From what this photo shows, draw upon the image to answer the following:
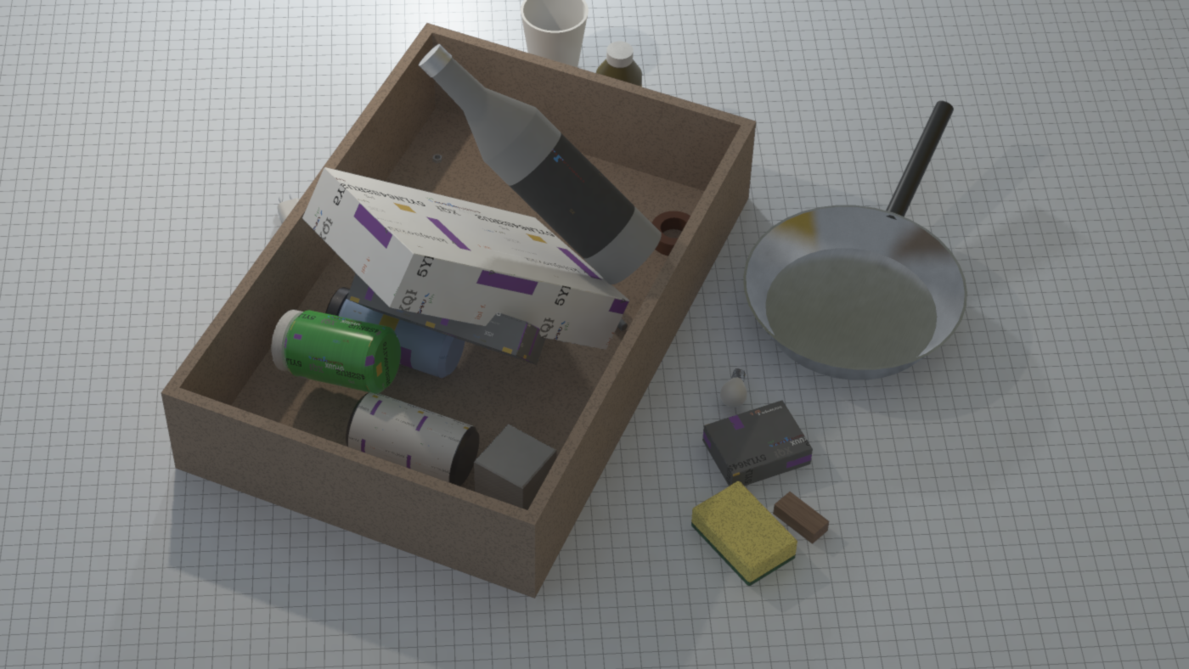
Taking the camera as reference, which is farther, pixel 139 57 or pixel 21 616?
pixel 139 57

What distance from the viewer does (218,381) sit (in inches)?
92.11

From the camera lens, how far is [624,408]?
7.710 ft

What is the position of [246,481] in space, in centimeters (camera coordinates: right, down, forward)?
(-34.8, 14.8, 230.1)

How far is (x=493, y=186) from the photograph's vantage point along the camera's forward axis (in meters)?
2.609

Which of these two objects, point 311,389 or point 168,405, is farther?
point 311,389

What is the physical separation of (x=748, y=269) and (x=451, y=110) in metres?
0.437

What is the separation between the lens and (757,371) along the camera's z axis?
95.98 inches

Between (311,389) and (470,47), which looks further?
(470,47)

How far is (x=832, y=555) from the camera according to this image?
2.281m

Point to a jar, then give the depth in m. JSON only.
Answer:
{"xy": [336, 350], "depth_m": 2.302}

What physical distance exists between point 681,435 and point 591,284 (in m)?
0.183

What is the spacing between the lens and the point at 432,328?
233.3cm

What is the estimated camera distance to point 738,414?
2.364m

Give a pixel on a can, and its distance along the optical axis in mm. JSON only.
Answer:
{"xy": [413, 437], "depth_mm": 2288}

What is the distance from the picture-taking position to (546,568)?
2.246 meters

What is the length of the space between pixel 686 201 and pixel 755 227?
85 mm

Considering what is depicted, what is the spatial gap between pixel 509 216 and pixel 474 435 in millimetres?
280

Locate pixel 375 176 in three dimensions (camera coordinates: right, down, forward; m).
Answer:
(-0.245, -0.178, 2.578)
